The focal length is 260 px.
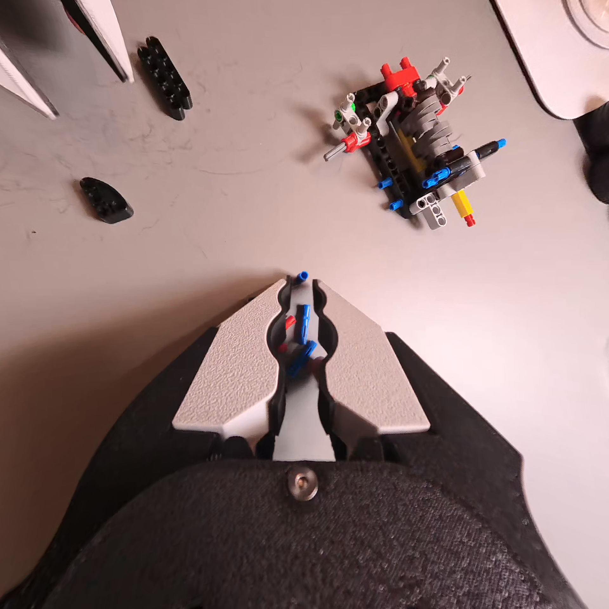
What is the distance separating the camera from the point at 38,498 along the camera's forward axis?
12.2 cm

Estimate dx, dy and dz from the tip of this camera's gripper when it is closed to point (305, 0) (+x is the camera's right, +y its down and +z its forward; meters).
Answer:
(0.001, -0.196, 0.024)

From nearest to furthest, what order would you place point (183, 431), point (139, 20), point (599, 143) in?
point (183, 431), point (139, 20), point (599, 143)

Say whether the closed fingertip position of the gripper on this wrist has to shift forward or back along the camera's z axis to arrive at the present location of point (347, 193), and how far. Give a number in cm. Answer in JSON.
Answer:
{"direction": "forward", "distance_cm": 1.9}

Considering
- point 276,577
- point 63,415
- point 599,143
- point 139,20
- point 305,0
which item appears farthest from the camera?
point 599,143

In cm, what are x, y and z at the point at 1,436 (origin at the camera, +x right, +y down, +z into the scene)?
(-14.4, 6.3, 12.2)

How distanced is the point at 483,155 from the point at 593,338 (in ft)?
0.594

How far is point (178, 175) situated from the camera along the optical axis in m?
0.149

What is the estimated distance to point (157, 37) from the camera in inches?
6.02

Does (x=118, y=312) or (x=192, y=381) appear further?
(x=118, y=312)

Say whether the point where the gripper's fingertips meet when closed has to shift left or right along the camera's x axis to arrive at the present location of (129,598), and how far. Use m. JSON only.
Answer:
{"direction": "left", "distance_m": 0.026}

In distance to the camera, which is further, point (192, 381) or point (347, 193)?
point (347, 193)

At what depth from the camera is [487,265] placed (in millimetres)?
190

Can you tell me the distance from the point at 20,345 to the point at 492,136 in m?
0.335

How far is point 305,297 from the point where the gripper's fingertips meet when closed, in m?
0.012

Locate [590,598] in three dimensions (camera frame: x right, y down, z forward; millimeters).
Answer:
(204, 210, 182)

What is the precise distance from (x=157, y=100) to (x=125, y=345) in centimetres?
14.3

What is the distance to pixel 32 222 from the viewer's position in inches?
5.19

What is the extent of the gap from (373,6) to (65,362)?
0.308m

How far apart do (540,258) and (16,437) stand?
0.348 m

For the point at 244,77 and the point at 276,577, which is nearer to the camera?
the point at 276,577

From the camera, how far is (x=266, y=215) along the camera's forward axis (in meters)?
0.158

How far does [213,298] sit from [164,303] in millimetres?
26

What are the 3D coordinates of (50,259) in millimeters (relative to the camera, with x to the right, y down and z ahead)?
(-131, -23, 132)

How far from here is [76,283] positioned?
134 millimetres

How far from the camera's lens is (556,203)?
210 millimetres

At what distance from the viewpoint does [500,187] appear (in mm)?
199
